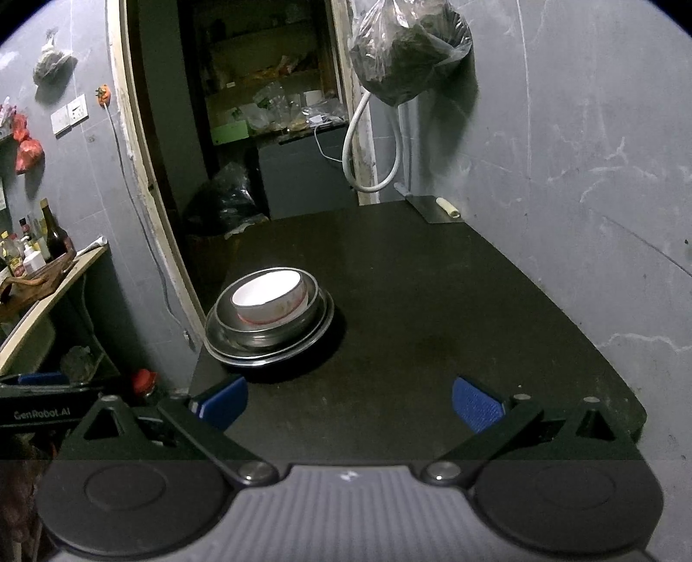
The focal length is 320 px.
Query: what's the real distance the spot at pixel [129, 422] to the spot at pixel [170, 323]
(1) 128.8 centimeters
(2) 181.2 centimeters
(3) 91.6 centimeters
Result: 1
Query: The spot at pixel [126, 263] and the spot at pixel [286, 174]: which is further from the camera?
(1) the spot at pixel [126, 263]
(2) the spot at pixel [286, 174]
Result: 2
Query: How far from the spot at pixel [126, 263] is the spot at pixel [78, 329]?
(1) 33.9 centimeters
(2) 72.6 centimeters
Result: 1
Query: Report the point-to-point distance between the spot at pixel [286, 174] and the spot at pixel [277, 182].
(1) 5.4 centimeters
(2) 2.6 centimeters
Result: 1
